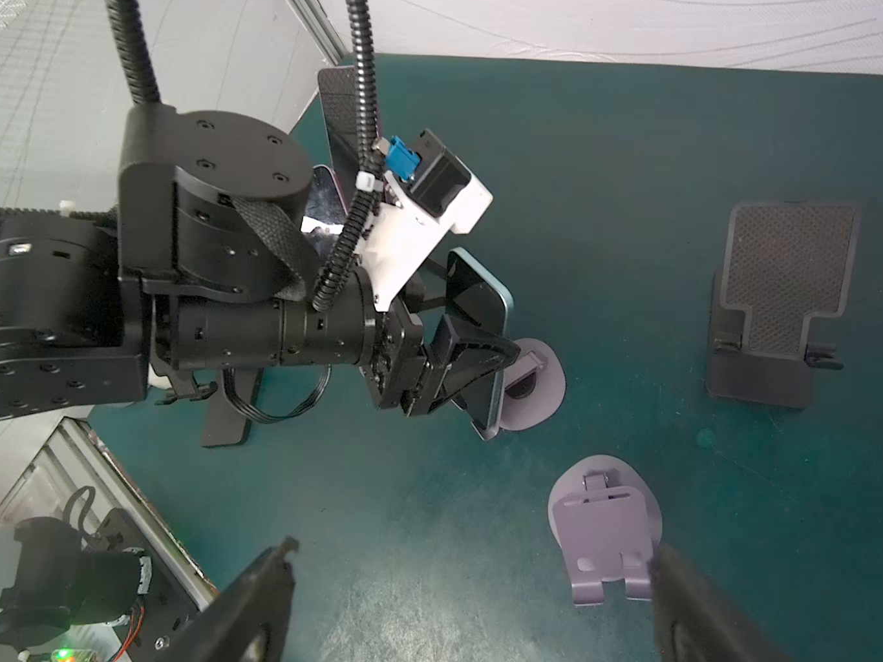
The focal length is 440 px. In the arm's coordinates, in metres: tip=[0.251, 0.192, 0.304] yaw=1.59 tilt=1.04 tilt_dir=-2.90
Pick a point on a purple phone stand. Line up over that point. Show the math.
Purple phone stand: pixel (605, 518)
Going straight down, the gripper lands at: (597, 584)
Offset right in the picture ≈ 0.015 m
Offset up in the picture ≈ 0.035 m
Picture right, in the arm's axes = (cos(yaw), sin(yaw)) = (cos(1.59), sin(1.59)) = (-0.019, 1.000)
Picture up, in the arm's axes = (-sin(yaw), cos(yaw)) = (-1.000, -0.019)
Move = offset right × picture right + offset up × picture up = 0.015 × (-0.019, 1.000) + 0.035 × (-1.000, -0.019) = (-0.035, 0.014) m
Goal = tip + move = (0.251, 0.192) + (-0.035, 0.014) = (0.216, 0.206) m
Distance to move = √((-0.035)² + 0.014²) = 0.038 m
Lined up before the move (within 0.02 m)? 0.038 ≥ 0.02, so no
